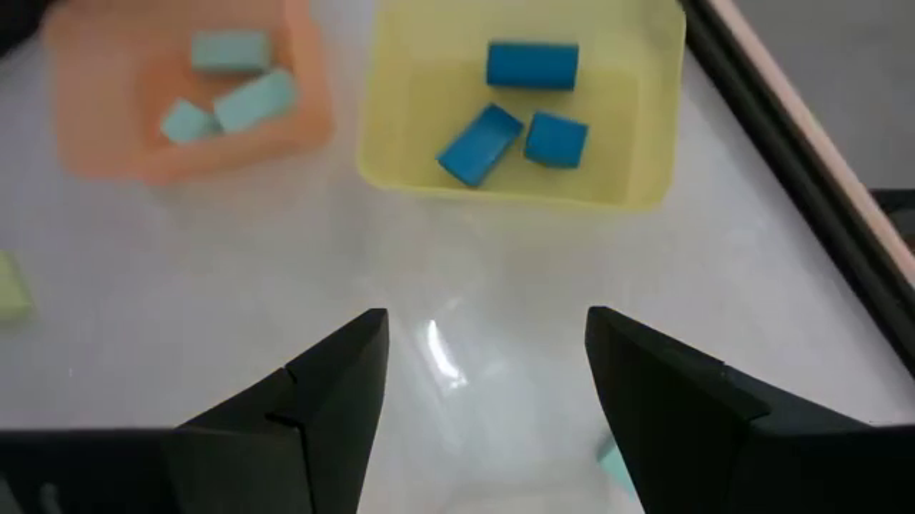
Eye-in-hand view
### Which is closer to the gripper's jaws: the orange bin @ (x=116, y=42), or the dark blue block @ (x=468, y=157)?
dark blue block

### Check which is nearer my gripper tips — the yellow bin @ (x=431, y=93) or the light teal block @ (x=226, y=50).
yellow bin

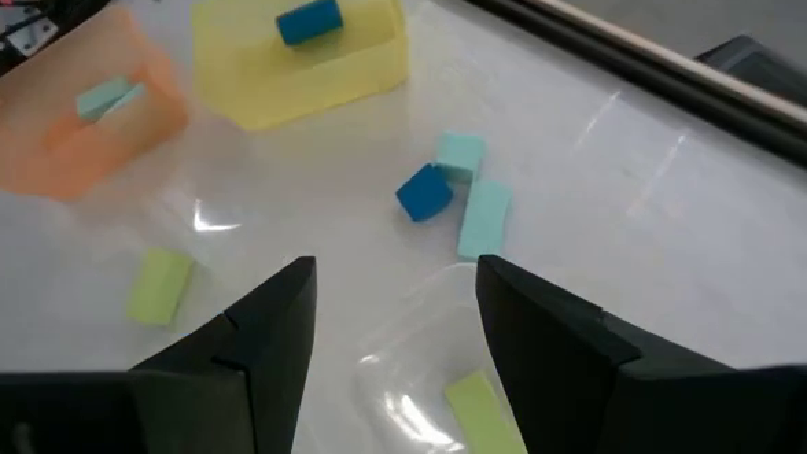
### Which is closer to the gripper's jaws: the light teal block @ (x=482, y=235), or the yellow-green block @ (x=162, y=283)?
light teal block

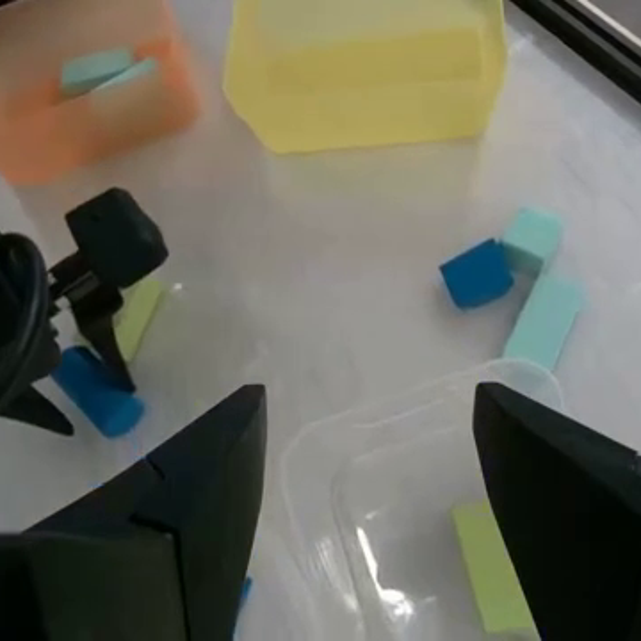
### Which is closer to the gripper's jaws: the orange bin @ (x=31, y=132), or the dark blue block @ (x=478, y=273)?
dark blue block

